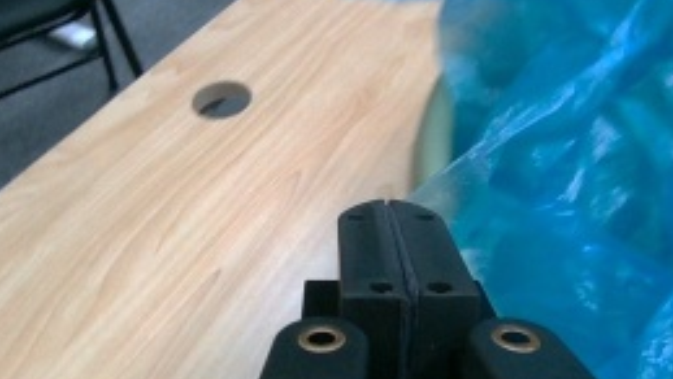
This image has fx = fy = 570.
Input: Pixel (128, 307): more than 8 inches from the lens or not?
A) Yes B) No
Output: A
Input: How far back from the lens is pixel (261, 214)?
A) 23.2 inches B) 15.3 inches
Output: B
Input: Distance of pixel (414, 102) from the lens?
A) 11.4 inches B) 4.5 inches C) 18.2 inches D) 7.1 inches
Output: C
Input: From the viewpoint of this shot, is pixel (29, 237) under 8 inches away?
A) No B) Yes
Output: A
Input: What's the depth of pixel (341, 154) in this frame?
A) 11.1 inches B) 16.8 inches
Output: B
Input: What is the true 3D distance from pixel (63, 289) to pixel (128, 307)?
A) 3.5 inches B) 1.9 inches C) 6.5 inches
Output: B
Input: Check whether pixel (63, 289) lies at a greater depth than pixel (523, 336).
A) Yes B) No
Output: A
